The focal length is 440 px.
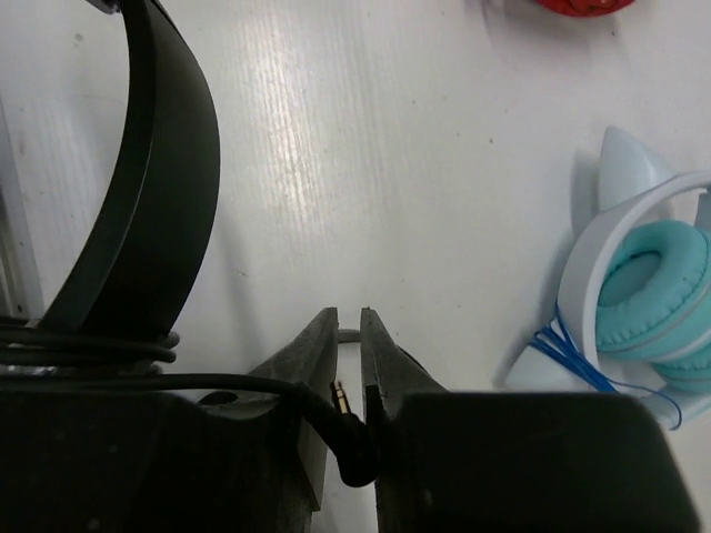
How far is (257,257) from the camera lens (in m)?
0.26

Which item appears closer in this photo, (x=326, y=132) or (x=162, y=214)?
(x=162, y=214)

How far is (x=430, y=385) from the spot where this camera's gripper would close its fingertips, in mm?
68

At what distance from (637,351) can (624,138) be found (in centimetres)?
12.4

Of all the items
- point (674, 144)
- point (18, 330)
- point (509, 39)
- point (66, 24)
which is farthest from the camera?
point (674, 144)

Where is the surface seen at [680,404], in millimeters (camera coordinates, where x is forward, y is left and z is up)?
(258, -189, -85)

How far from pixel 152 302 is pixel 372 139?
8.29 inches

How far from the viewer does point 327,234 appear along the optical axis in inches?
10.45

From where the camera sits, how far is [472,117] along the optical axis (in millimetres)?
282

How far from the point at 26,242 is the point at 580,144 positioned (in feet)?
1.14

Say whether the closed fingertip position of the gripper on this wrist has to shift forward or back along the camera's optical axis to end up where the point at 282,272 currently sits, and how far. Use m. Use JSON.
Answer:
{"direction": "forward", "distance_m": 0.112}

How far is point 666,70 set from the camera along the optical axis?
1.009 feet

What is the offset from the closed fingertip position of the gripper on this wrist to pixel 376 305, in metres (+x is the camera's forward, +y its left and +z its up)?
(0.122, -0.013, -0.007)

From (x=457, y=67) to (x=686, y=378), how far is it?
23.4 cm

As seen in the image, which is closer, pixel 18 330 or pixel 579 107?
pixel 18 330

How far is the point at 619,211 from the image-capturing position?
0.813 feet

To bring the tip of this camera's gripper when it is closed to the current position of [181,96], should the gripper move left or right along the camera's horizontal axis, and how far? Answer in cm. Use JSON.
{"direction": "left", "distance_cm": 3.0}

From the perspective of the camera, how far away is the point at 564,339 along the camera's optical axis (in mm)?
254

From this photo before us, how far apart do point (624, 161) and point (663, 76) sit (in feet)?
0.36

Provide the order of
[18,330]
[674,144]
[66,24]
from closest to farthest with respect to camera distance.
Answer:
1. [18,330]
2. [66,24]
3. [674,144]

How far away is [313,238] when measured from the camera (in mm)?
264

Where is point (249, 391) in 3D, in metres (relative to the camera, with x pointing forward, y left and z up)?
(0.079, 0.021, -0.023)

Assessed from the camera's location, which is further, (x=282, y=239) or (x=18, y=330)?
(x=282, y=239)

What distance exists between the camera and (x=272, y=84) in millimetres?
260

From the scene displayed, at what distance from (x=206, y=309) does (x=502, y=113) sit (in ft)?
0.73

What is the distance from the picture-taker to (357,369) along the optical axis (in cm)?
26.8

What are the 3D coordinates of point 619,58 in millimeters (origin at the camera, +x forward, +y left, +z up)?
(301, -177, 143)
